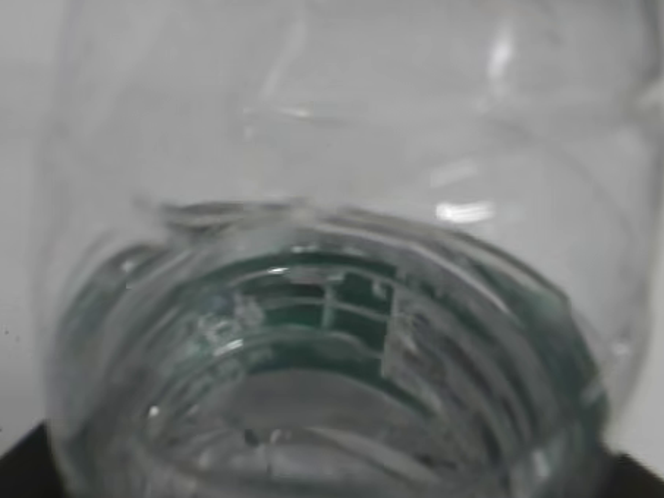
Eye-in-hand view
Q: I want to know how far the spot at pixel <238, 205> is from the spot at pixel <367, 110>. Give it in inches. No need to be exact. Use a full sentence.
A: The segment joining the spot at pixel <238, 205> and the spot at pixel <367, 110> has a length of 4 inches.
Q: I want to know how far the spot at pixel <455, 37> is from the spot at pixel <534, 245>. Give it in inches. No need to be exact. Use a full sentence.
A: The segment joining the spot at pixel <455, 37> and the spot at pixel <534, 245> has a length of 8 inches.
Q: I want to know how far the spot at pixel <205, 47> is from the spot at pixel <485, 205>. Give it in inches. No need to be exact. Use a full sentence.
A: The segment joining the spot at pixel <205, 47> and the spot at pixel <485, 205> has a length of 7 inches.
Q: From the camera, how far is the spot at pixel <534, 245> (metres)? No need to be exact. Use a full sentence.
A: Relative to the camera, the spot at pixel <534, 245> sits at a depth of 0.26 metres.
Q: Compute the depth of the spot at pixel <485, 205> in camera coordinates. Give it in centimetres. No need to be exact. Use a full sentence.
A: The camera is separated from the spot at pixel <485, 205> by 28 centimetres.
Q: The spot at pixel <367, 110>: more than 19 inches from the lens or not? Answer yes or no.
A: No.
